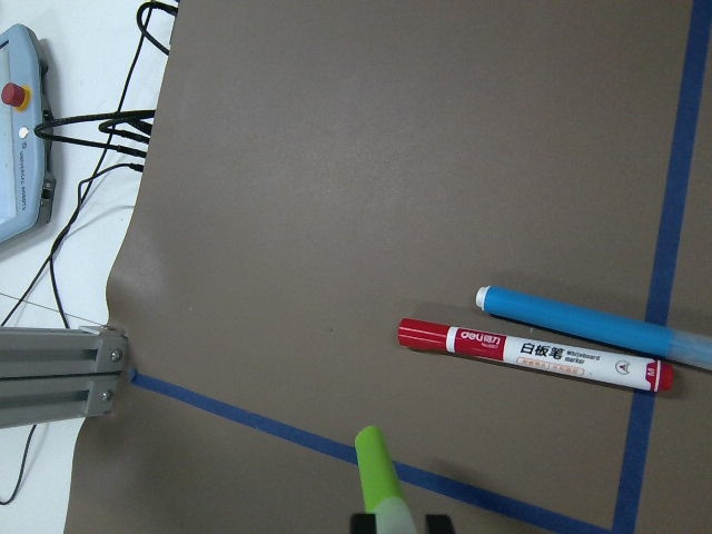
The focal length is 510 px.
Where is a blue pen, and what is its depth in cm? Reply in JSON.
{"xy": [602, 327], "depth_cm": 26.5}
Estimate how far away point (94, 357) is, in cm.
40.3
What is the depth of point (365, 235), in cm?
34.6
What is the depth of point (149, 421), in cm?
40.6
